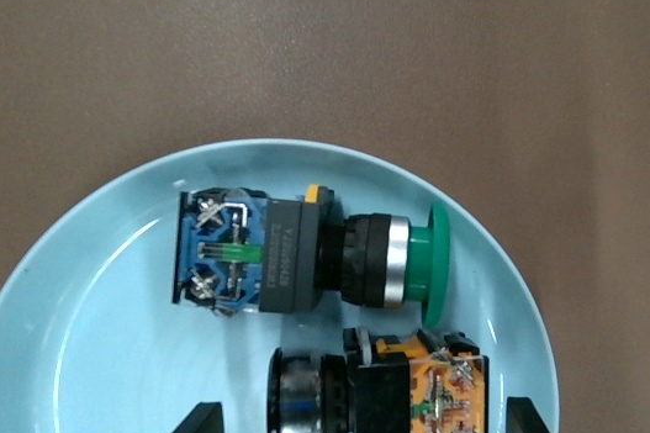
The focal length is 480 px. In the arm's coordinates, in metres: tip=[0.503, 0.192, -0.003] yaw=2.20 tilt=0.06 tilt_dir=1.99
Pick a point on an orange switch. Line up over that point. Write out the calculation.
Orange switch: pixel (387, 410)
Going straight down, the gripper lands at: (367, 409)
Error right in the picture: about 0.006 m
Error up in the picture: about 0.010 m
Picture right, in the arm's axes = (cos(yaw), sin(yaw)) = (cos(2.20), sin(2.20)) = (-0.589, 0.808)
Picture up, in the arm's axes = (-sin(yaw), cos(yaw)) = (-0.808, -0.589)
Move = error right * picture right + error up * picture up = 0.006 * (-0.589, 0.808) + 0.010 * (-0.808, -0.589) = (-0.012, -0.001) m
Target = tip + move = (0.503, 0.192) + (-0.012, -0.001) = (0.491, 0.191) m
Distance to move = sqrt((-0.012)^2 + (-0.001)^2) = 0.012 m
Lined up before the move (within 0.02 m)? 0.012 < 0.02, so yes
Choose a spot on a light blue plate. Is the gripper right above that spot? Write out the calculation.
Light blue plate: pixel (73, 348)
Going straight down, the gripper lands at: (367, 409)
Error right in the picture: about -0.098 m
Error up in the picture: about 0.025 m
Picture right, in the arm's axes = (cos(yaw), sin(yaw)) = (cos(2.20), sin(2.20)) = (-0.589, 0.808)
Picture up, in the arm's axes = (-sin(yaw), cos(yaw)) = (-0.808, -0.589)
Move = error right * picture right + error up * picture up = -0.098 * (-0.589, 0.808) + 0.025 * (-0.808, -0.589) = (0.038, -0.094) m
Target = tip + move = (0.503, 0.192) + (0.038, -0.094) = (0.541, 0.098) m
Distance to move = sqrt(0.038^2 + (-0.094)^2) = 0.101 m
Lined up (within 0.02 m)? 0.101 >= 0.02, so no
